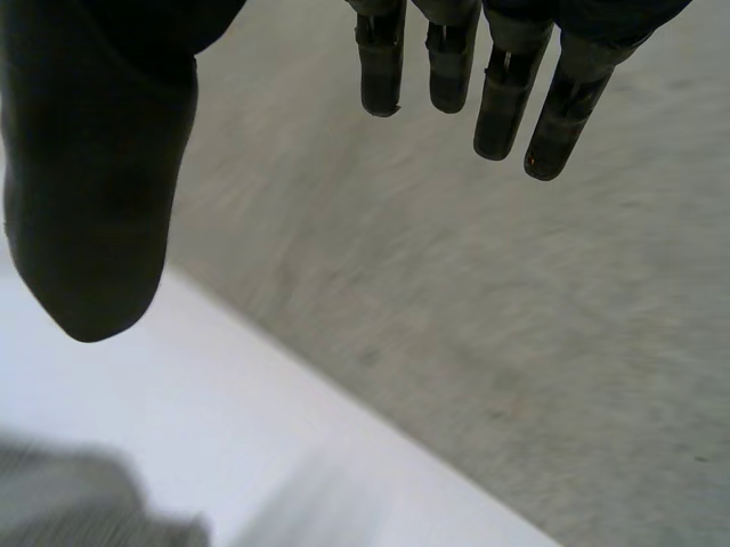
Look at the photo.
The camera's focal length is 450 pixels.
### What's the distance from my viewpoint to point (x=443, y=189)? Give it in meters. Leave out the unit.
0.641

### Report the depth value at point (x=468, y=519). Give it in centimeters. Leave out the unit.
56.6

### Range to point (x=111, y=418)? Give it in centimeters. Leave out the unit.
43.6

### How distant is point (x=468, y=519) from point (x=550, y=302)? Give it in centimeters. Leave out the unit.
30.1

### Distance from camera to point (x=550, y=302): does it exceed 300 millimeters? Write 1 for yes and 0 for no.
1

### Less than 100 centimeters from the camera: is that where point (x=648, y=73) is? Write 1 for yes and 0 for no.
1

